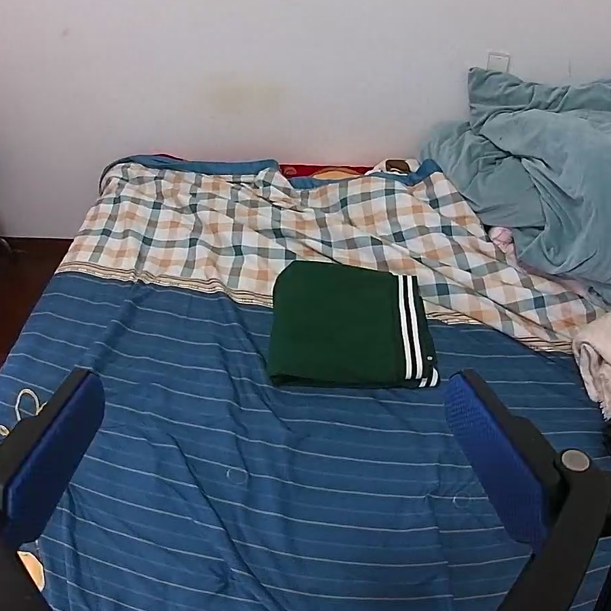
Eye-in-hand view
For the dark green garment versus the blue striped cover, the deeper object is the dark green garment.
The dark green garment is roughly 30.8 cm across.
